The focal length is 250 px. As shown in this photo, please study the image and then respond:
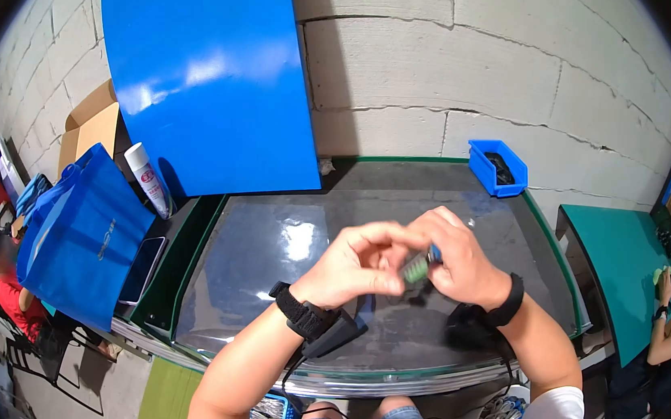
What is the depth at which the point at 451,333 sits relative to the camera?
262 millimetres

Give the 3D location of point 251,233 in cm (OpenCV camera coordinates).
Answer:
(-15.5, 4.3, 44.2)

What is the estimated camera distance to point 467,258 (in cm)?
21.9

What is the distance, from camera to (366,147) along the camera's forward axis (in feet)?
1.899

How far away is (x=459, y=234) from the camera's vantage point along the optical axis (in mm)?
232

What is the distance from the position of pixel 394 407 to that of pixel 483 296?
516mm

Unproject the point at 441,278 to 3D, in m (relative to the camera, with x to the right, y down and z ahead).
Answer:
(0.112, 0.071, 0.237)

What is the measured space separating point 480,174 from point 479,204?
8.7cm

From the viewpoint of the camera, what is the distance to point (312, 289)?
22.9cm

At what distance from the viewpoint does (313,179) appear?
481 mm

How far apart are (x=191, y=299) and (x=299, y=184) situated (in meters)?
0.298

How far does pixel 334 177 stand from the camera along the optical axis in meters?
0.553

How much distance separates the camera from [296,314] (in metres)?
0.227

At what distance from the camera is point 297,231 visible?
1.431 ft

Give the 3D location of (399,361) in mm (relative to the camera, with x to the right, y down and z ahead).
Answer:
(81, 187, 258)
